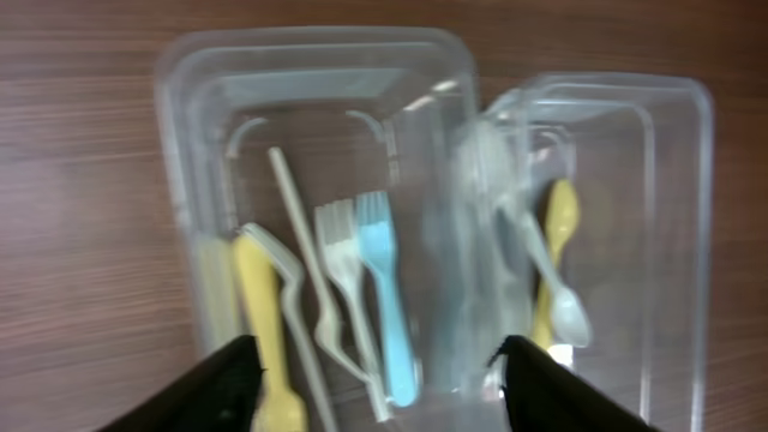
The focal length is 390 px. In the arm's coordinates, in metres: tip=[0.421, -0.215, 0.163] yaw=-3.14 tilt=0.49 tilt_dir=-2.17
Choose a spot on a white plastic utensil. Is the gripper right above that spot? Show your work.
White plastic utensil: pixel (334, 227)
Going straight down, the gripper lands at: (308, 252)
Error right in the image ≈ 0.017 m
Error up in the image ≈ 0.016 m
Image right, in the arm's axes = (cos(yaw), sin(yaw)) = (cos(-3.14), sin(-3.14)) = (-1.000, -0.002)
Image up, in the arm's axes = (-sin(yaw), cos(yaw)) = (0.002, -1.000)
Move = error right · image right + error up · image up = 0.017 · (-1.000, -0.002) + 0.016 · (0.002, -1.000) = (-0.017, -0.016) m
New position = tip + move = (0.421, -0.215) + (-0.017, -0.016) = (0.404, -0.231) m
Distance to move = √((-0.017)² + (-0.016)²) = 0.023 m
Lined up (within 0.02 m)? 0.023 ≥ 0.02, so no
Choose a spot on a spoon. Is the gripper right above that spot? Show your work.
Spoon: pixel (569, 318)
Going straight down, the gripper lands at: (308, 252)
Error right in the image ≈ 0.204 m
Error up in the image ≈ -0.057 m
Image right, in the arm's axes = (cos(yaw), sin(yaw)) = (cos(-3.14), sin(-3.14)) = (-1.000, -0.002)
Image up, in the arm's axes = (-sin(yaw), cos(yaw)) = (0.002, -1.000)
Move = error right · image right + error up · image up = 0.204 · (-1.000, -0.002) + (-0.057) · (0.002, -1.000) = (-0.204, 0.057) m
New position = tip + move = (0.421, -0.215) + (-0.204, 0.057) = (0.217, -0.158) m
Distance to move = √((-0.204)² + 0.057²) = 0.212 m
Lined up (within 0.02 m)? 0.212 ≥ 0.02, so no
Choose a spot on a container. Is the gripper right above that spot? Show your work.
Container: pixel (351, 95)
Going straight down, the gripper lands at: (308, 252)
Error right in the image ≈ 0.027 m
Error up in the image ≈ 0.105 m
Image right, in the arm's axes = (cos(yaw), sin(yaw)) = (cos(-3.14), sin(-3.14)) = (-1.000, -0.002)
Image up, in the arm's axes = (-sin(yaw), cos(yaw)) = (0.002, -1.000)
Move = error right · image right + error up · image up = 0.027 · (-1.000, -0.002) + 0.105 · (0.002, -1.000) = (-0.027, -0.105) m
New position = tip + move = (0.421, -0.215) + (-0.027, -0.105) = (0.394, -0.320) m
Distance to move = √((-0.027)² + (-0.105)²) = 0.108 m
Lined up (within 0.02 m)? 0.108 ≥ 0.02, so no
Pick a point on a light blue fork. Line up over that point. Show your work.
Light blue fork: pixel (375, 215)
Going straight down, the gripper lands at: (308, 252)
Error right in the image ≈ 0.045 m
Error up in the image ≈ 0.024 m
Image right, in the arm's axes = (cos(yaw), sin(yaw)) = (cos(-3.14), sin(-3.14)) = (-1.000, -0.002)
Image up, in the arm's axes = (-sin(yaw), cos(yaw)) = (0.002, -1.000)
Move = error right · image right + error up · image up = 0.045 · (-1.000, -0.002) + 0.024 · (0.002, -1.000) = (-0.045, -0.024) m
New position = tip + move = (0.421, -0.215) + (-0.045, -0.024) = (0.376, -0.239) m
Distance to move = √((-0.045)² + (-0.024)²) = 0.051 m
Lined up to begin with (within 0.02 m)? 0.051 ≥ 0.02, so no
